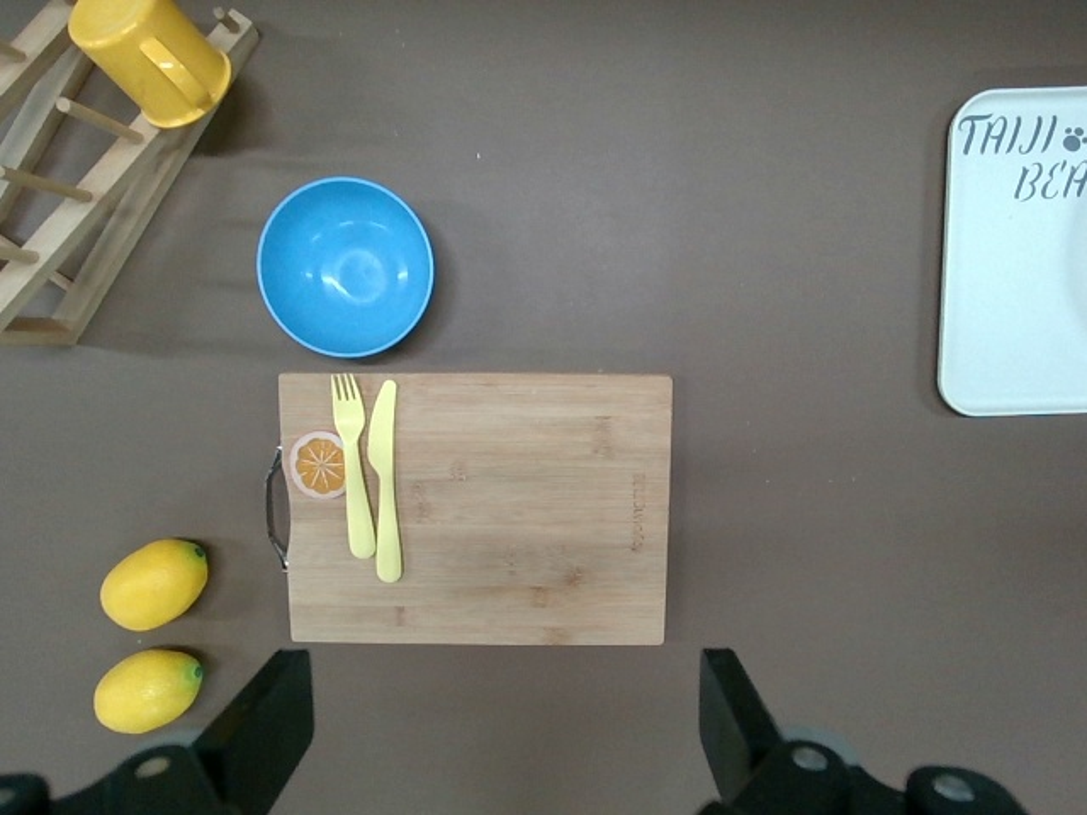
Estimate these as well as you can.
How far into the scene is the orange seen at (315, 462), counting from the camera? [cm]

The depth is 55.1 cm.

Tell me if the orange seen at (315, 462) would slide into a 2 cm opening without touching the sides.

No.

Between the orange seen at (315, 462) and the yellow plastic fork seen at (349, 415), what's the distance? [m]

~0.051 m

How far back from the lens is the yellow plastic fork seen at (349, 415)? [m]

That's 0.544 m.

